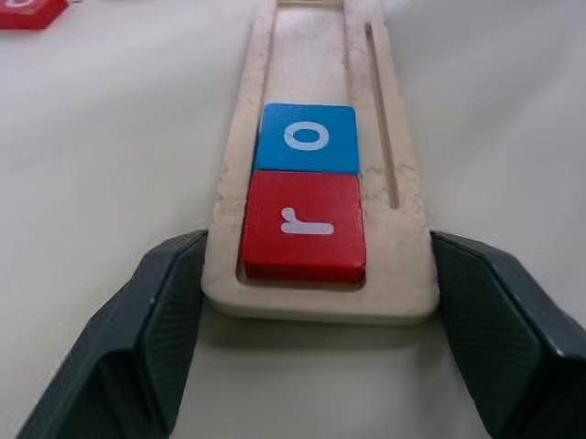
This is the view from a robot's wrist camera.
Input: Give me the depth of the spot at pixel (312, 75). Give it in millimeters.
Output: 146 mm
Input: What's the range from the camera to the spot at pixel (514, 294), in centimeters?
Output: 6.5 cm
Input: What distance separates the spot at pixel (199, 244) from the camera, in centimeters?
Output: 8.8 cm
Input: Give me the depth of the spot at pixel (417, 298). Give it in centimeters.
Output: 8.7 cm
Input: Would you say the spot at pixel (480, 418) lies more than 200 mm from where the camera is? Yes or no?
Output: no
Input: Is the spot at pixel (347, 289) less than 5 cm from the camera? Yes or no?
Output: no
